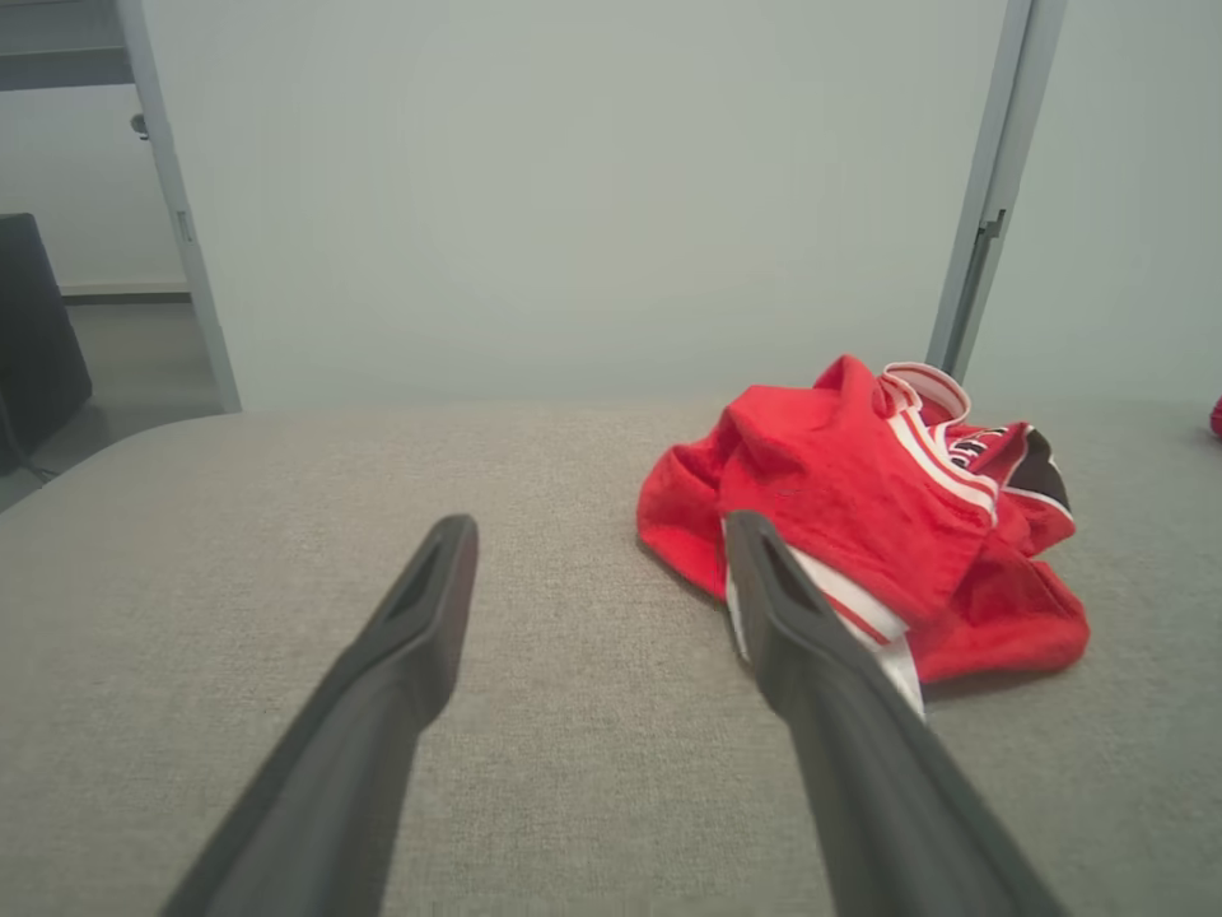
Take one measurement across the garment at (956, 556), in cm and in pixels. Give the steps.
True size ~ 18.4 cm
Endpoints: (718, 422), (1087, 630)
Size in pixels = sqrt((1087 - 718)**2 + (630 - 422)**2) = 424 px
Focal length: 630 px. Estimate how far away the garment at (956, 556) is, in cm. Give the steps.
Distance = focal length * true size / size in pixels = 630 * 18.4 / 424 = 27.3 cm
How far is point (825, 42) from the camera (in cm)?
68.4
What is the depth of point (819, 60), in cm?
69.3
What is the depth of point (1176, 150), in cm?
74.8
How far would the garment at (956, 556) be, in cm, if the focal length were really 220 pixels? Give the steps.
Distance = focal length * true size / size in pixels = 220 * 18.4 / 424 = 9.5 cm
